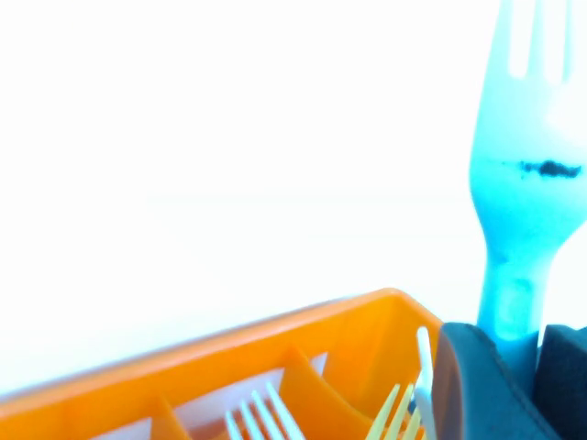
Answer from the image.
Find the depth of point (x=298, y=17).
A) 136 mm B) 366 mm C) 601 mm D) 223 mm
D
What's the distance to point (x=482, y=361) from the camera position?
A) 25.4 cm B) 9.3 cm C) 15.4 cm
B
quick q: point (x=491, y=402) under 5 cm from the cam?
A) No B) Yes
A
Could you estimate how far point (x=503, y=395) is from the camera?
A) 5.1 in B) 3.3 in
B
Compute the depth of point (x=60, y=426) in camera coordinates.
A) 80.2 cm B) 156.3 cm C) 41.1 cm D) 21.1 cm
D
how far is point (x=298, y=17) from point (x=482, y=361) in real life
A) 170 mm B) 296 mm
A
